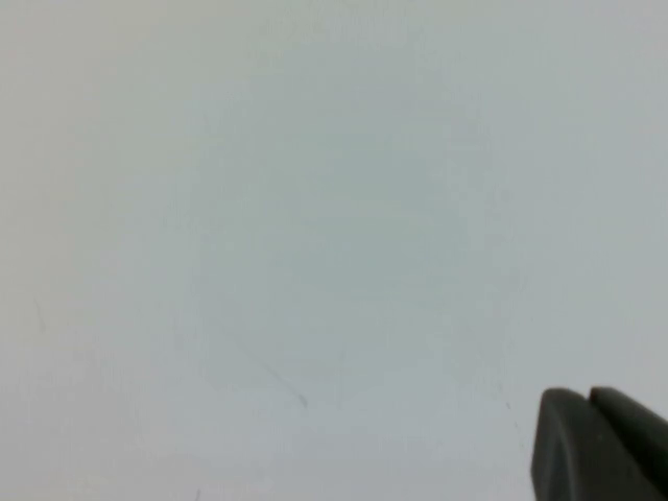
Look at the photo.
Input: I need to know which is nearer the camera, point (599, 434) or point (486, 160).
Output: point (599, 434)
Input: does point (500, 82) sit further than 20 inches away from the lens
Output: No.
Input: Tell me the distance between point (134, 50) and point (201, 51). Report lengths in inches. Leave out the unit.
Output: 1.4
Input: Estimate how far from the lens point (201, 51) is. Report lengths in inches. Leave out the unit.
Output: 12.7
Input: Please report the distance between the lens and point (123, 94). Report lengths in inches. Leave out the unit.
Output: 12.9
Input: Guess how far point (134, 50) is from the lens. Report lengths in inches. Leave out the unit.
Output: 12.9
